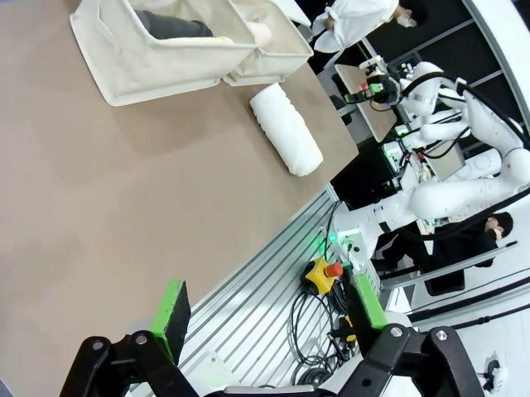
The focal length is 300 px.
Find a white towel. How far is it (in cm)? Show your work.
Location: (286, 128)
Endpoints: (261, 91), (312, 170)
Size in pixels = √((312 − 261)² + (170 − 91)²) = 94 px
Physical size ≈ 20.5 cm
Distance = focal length × physical size ÷ size in pixels = 300 × 20.5 ÷ 94 = 65.4 cm
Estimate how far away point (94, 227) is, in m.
0.328
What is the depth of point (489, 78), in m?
3.201
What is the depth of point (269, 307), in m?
0.688
